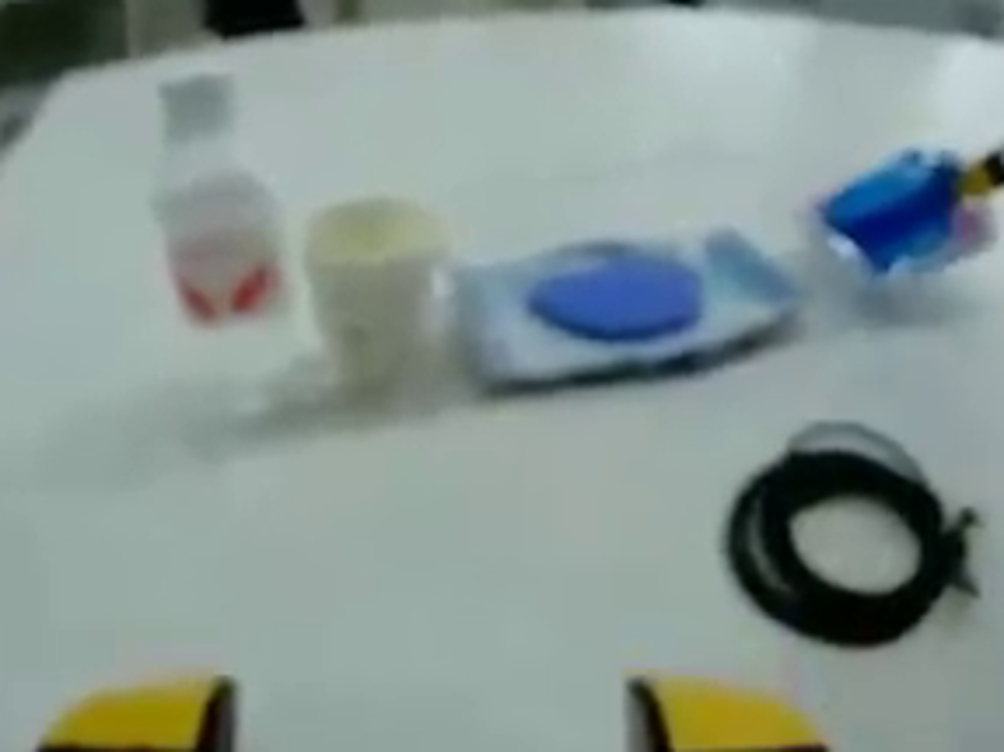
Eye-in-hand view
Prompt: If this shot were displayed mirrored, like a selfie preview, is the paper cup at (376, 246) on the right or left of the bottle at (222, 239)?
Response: left

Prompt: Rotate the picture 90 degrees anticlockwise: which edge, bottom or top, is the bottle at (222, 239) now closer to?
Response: bottom

